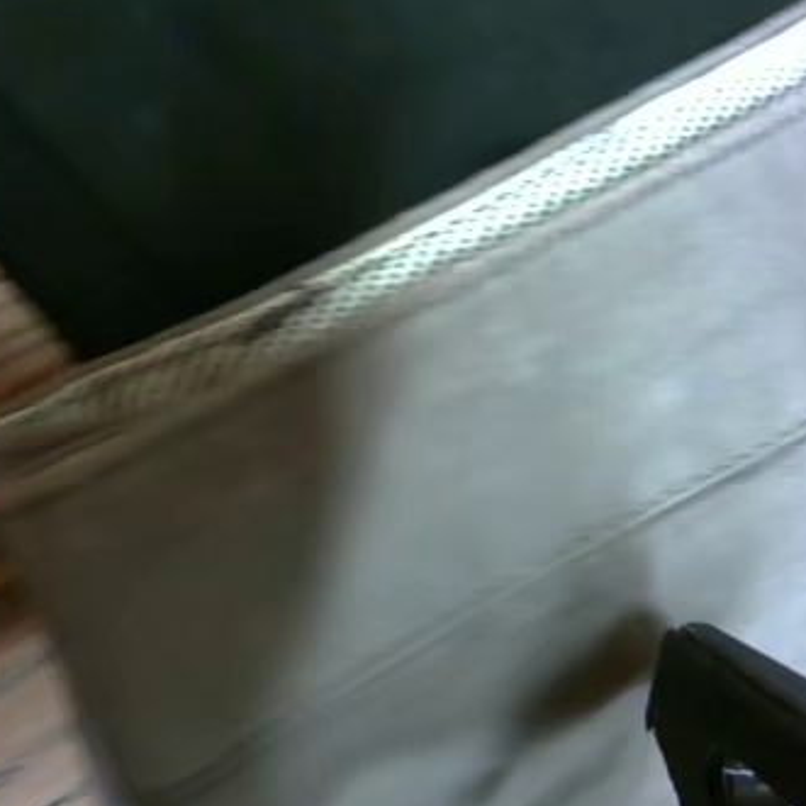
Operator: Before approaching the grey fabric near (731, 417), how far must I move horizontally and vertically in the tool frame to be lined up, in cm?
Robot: The gripper should go 5.3 cm right and 2.5 cm up.
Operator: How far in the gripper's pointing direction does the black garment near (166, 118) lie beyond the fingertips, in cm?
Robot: Still 2.9 cm.
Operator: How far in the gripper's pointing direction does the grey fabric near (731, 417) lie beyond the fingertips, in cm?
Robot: Still 1.7 cm.
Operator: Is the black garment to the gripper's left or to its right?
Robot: Left, no doubt.
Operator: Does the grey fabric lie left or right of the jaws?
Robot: right
